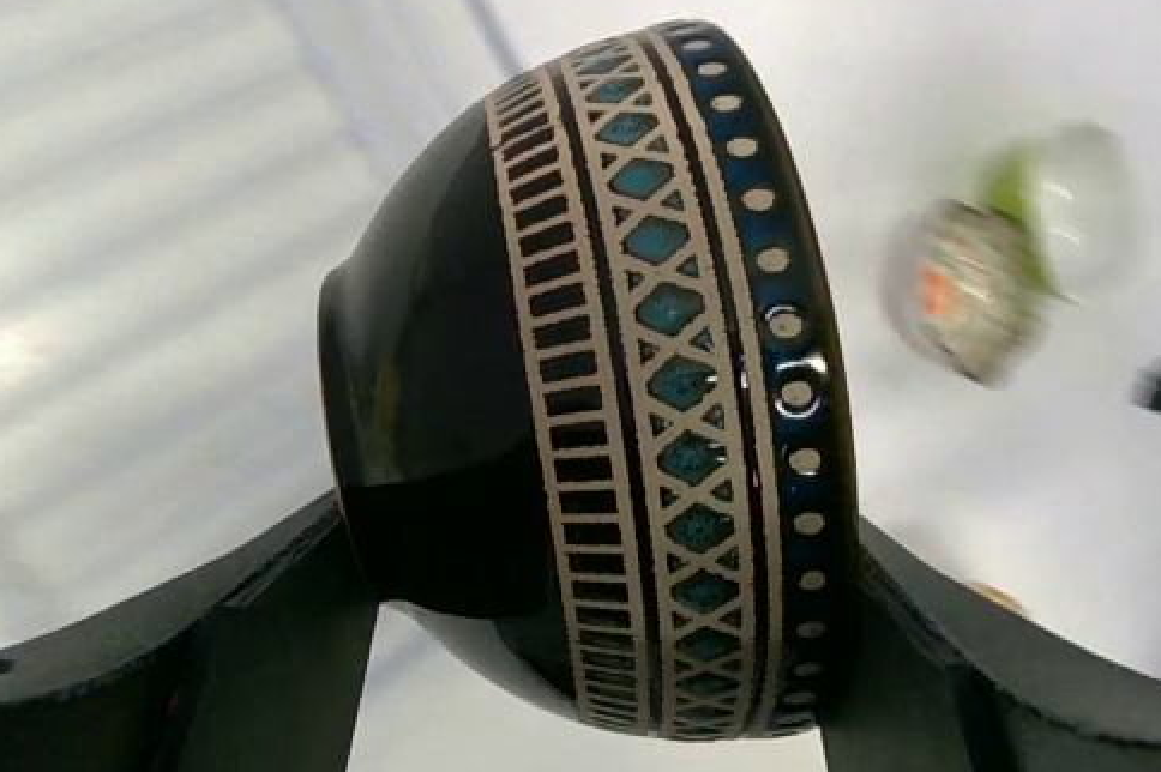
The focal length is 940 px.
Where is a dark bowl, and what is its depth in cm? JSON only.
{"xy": [586, 408], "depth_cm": 10.1}
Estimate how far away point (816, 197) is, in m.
0.506
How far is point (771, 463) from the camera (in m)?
0.099
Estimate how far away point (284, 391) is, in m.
0.362
